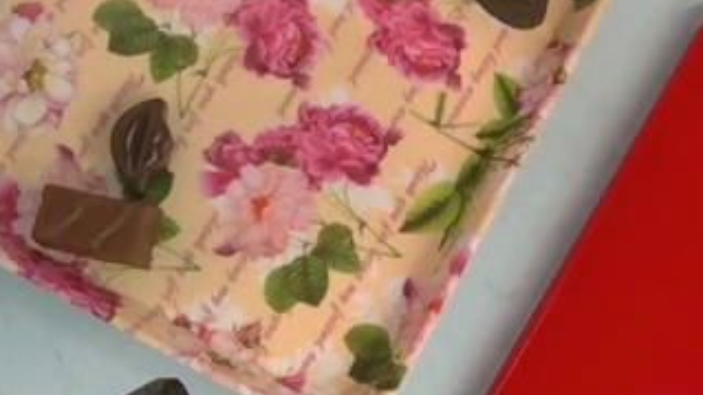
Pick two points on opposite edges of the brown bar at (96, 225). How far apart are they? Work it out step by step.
True size ~ 3.7 cm
Edge pixels: (38, 214), (155, 237)
Size in the image = sqrt((155 - 38)**2 + (237 - 214)**2) = 119 px
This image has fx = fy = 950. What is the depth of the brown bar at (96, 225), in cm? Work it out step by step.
Depth = focal length * true size / size in the image = 950 * 3.7 / 119 = 29.5 cm
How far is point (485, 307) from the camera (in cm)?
33.6
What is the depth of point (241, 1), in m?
0.330
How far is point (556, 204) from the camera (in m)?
0.346
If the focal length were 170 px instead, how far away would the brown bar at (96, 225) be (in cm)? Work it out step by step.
Depth = focal length * true size / size in the image = 170 * 3.7 / 119 = 5.3 cm
